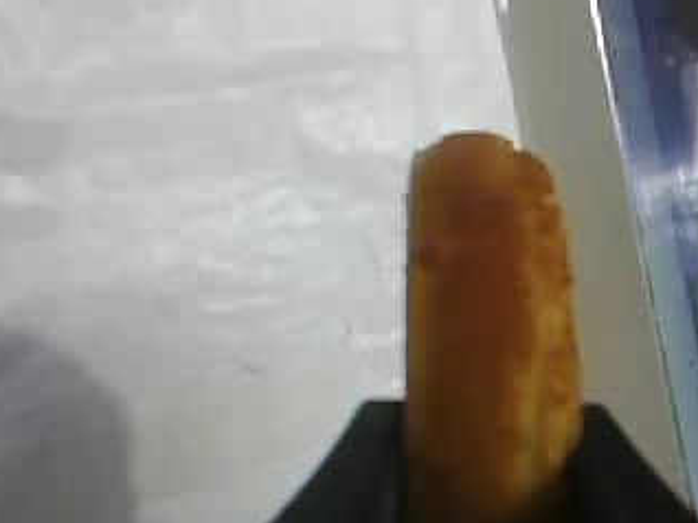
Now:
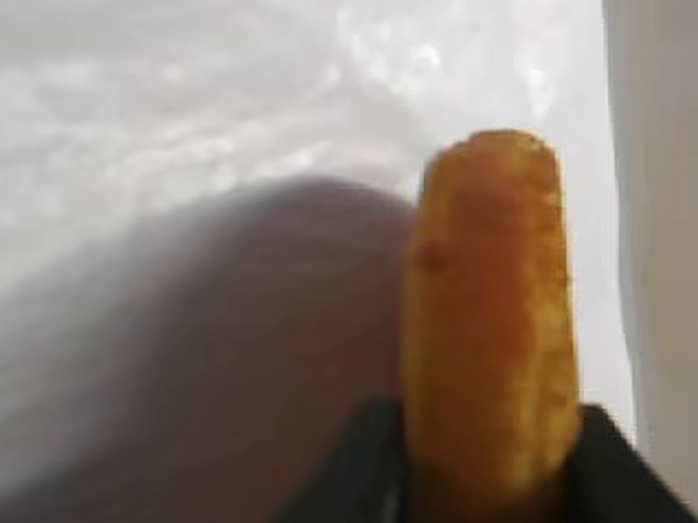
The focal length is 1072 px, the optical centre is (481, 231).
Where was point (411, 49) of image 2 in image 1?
[351, 122]
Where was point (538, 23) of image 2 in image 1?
[454, 90]
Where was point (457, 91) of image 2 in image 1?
[389, 146]
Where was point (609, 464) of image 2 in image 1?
on the gripper
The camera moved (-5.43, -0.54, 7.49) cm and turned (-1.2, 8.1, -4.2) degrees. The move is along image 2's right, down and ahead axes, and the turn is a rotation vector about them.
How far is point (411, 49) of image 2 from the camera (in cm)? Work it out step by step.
Match in image 1: (351, 122)
Lens distortion: small
Corrected for the turn = (351, 122) rotated by (1.2, -8.1, 4.2) degrees = (203, 81)
Parallax in x = 203 - 411 = -208 px
Pixels from centre = 203 - 481 = -278 px
Depth = (focal length · move right - pixels from centre · move ahead) / parallax = (1072 · (-5.43) - (-278) · 7.49) / (-208) = (-5820.96 - (-2082.22)) / (-208) = -3738.74 / (-208) = 18.0 cm
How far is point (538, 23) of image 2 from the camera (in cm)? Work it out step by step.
Match in image 1: (454, 90)
Lens distortion: small
Corrected for the turn = (454, 90) rotated by (1.2, -8.1, 4.2) degrees = (312, 58)
Parallax in x = 312 - 538 = -226 px
Pixels from centre = 312 - 481 = -169 px
Depth = (focal length · move right - pixels from centre · move ahead) / parallax = (1072 · (-5.43) - (-169) · 7.49) / (-226) = (-5820.96 - (-1265.81)) / (-226) = -4555.15 / (-226) = 20.2 cm
